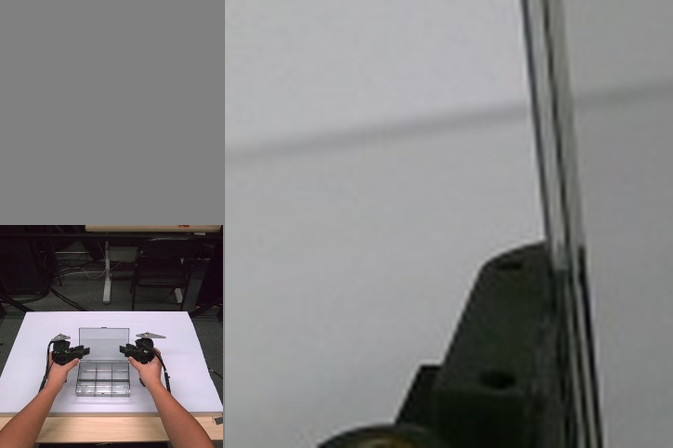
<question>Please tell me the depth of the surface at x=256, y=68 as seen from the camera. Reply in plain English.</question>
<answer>The z-distance from the camera to the surface at x=256, y=68 is 8.9 inches.</answer>
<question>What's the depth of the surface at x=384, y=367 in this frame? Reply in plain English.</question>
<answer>The surface at x=384, y=367 appears at a camera distance of 7.0 inches.</answer>
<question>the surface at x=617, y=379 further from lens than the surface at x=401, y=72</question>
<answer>no</answer>
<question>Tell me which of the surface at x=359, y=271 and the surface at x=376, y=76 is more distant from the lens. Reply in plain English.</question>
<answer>Between the surface at x=376, y=76 and the surface at x=359, y=271, the one that lies farther from the camera is the surface at x=376, y=76.</answer>
